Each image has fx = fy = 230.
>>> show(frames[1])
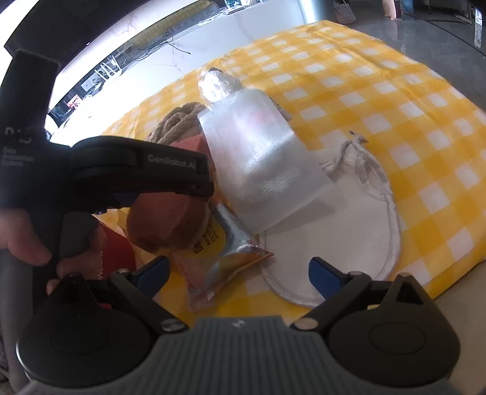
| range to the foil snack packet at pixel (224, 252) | 18.7 cm. |
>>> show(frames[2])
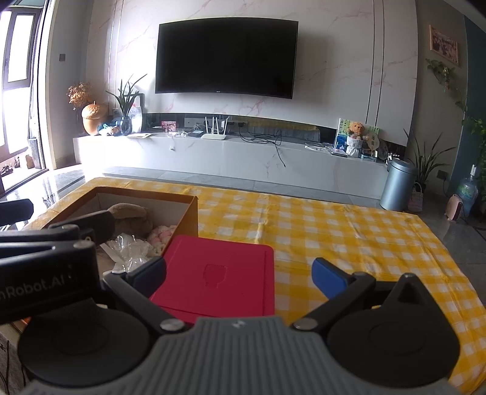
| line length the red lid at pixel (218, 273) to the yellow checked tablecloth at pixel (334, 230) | 37.4 cm. |
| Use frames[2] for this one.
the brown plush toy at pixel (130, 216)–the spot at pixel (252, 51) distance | 172.9 cm. |
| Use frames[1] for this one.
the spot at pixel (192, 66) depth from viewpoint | 140.8 cm. |
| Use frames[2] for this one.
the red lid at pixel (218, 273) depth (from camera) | 21.4 cm. |
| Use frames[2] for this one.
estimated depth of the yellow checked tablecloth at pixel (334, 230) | 50.1 cm. |
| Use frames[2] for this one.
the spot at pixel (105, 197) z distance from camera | 37.8 cm. |
